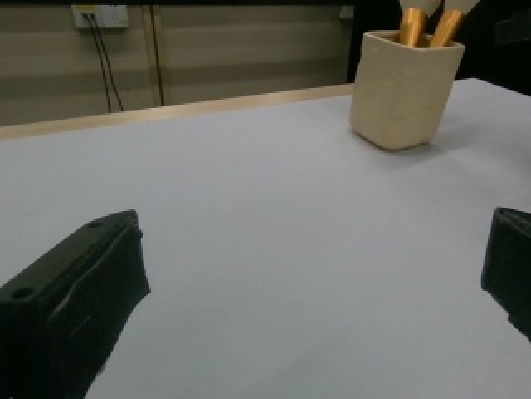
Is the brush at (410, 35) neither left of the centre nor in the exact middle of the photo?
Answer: yes
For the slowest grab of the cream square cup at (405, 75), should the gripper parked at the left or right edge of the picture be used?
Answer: left
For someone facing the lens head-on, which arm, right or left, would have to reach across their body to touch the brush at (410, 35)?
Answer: right
